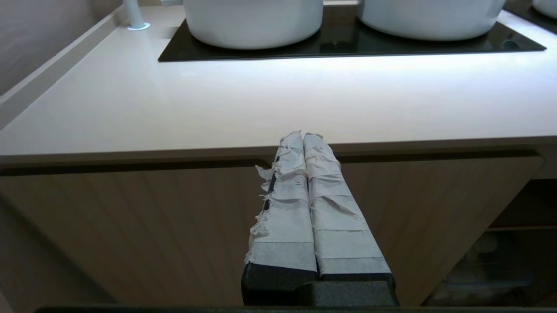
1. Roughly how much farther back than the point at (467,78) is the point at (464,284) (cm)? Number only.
36.7
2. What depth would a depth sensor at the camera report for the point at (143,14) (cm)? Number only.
80.8
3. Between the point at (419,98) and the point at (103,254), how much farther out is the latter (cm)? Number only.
9.5
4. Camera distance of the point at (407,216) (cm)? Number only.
49.8
